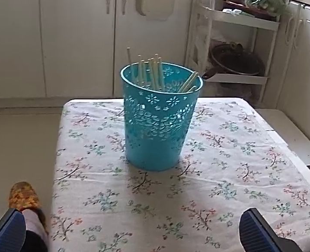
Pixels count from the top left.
1. Judging by depth only, is the teal perforated basket at (160, 117) nearer to the viewer than the spot at pixel (146, 28)? True or false?
True.
2. Say the depth of the spot at pixel (151, 14).
113.0 centimeters.
3. Please report the distance between the lens and the floral cloth at (176, 209).
39.4 centimeters.
4. Report the point-to-point distance between the teal perforated basket at (160, 117) and the spot at pixel (90, 121).
23.1 centimeters.
5. What distance separates the spot at pixel (90, 121) from the camera?
57.3 centimeters.
